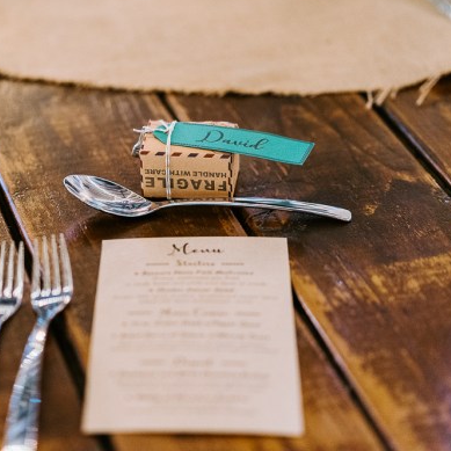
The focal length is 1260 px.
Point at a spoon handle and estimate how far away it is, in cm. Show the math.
Location: (268, 204)
Opposite edges: (159, 202), (351, 213)
Apparent size = √((351 − 159)² + (213 − 202)²) = 192 px
Real size ≈ 11.7 cm
Distance from the camera = focal length × real size / apparent size = 1260 × 11.7 / 192 = 76.8 cm
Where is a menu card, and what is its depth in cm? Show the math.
Location: (194, 339)
Opposite edges: (92, 348), (293, 329)
Apparent size = √((293 − 92)² + (348 − 329)²) = 202 px
Real size ≈ 11.0 cm
Distance from the camera = focal length × real size / apparent size = 1260 × 11.0 / 202 = 68.6 cm
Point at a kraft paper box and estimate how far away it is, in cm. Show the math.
Location: (187, 169)
Opposite edges: (140, 164), (237, 175)
Apparent size = √((237 − 140)² + (175 − 164)²) = 98 px
Real size ≈ 5.9 cm
Distance from the camera = focal length × real size / apparent size = 1260 × 5.9 / 98 = 75.9 cm
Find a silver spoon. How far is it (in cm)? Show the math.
Location: (144, 206)
Opposite edges: (65, 186), (350, 213)
Apparent size = √((350 − 65)² + (213 − 186)²) = 286 px
Real size ≈ 17.7 cm
Distance from the camera = focal length × real size / apparent size = 1260 × 17.7 / 286 = 78.0 cm
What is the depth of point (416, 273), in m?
0.729
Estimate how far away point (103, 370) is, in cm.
67.1
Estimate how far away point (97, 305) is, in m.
0.709
